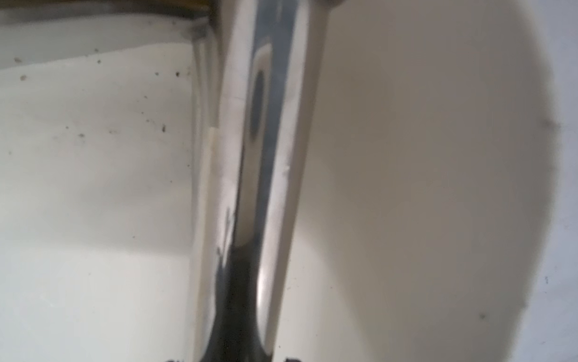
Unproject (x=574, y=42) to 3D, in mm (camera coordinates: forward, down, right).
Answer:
(161, -54, 118)

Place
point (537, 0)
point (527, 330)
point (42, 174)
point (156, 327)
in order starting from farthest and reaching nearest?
point (527, 330) → point (537, 0) → point (156, 327) → point (42, 174)

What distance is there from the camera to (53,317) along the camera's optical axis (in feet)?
0.34

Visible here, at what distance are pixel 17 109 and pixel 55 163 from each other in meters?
0.02

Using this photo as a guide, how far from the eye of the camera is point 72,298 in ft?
0.34

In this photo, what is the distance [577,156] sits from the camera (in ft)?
0.59

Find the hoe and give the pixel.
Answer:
(263, 112)

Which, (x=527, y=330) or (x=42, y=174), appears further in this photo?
(x=527, y=330)

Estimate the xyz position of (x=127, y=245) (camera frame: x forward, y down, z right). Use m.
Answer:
(0.109, 0.022, -0.061)

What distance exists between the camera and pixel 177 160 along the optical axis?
0.11 meters

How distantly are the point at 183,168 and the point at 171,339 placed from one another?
0.225ft

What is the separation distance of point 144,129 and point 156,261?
0.05 m

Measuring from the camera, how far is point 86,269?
0.344 ft

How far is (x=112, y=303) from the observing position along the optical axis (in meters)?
0.11

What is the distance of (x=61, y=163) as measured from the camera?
0.309 ft

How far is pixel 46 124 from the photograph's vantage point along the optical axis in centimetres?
9.0

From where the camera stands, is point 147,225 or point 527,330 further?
point 527,330

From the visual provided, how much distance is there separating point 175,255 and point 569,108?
0.608ft
